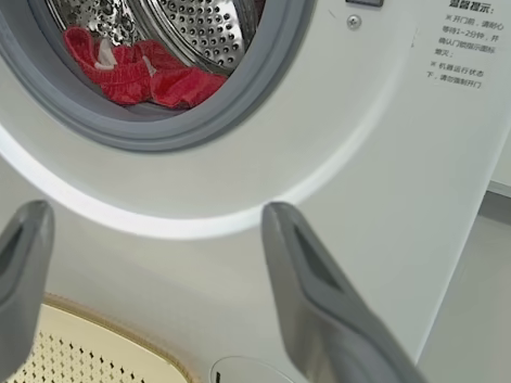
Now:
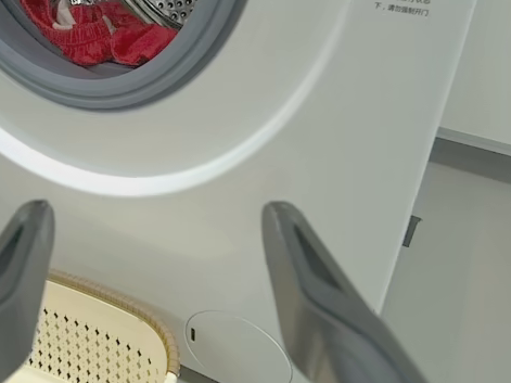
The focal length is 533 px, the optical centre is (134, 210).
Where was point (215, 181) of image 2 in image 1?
[252, 230]
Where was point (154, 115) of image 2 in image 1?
[194, 160]
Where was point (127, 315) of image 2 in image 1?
[155, 356]
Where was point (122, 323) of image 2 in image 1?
[147, 364]
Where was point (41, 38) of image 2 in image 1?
[82, 76]
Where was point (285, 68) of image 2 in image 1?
[331, 126]
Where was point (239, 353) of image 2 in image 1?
out of view
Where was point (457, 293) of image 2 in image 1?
[485, 346]
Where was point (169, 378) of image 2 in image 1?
out of view
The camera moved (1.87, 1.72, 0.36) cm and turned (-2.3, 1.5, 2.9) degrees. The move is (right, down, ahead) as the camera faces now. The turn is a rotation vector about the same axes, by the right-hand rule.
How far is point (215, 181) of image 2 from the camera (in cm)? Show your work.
Match in image 1: (252, 230)
Lens distortion: small
Corrected for the turn = (252, 230) rotated by (2.3, -1.5, -2.9) degrees = (238, 203)
Disparity in x = 238 - 215 = 23 px
Pixels from centre = 238 - 134 = 104 px
Depth = (focal length * move right - pixels from centre * move ahead) / disparity = (533 * 1.87 - 104 * 0.36) / 23 = (996.71 - 37.44) / 23 = 959.27 / 23 = 41.7 cm
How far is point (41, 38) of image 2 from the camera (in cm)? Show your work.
Match in image 1: (82, 76)
Lens distortion: small
Corrected for the turn = (82, 76) rotated by (2.3, -1.5, -2.9) degrees = (60, 56)
Disparity in x = 60 - 41 = 19 px
Pixels from centre = 60 - 134 = -74 px
Depth = (focal length * move right - pixels from centre * move ahead) / disparity = (533 * 1.87 - (-74) * 0.36) / 19 = (996.71 - (-26.64)) / 19 = 1023.35 / 19 = 53.9 cm
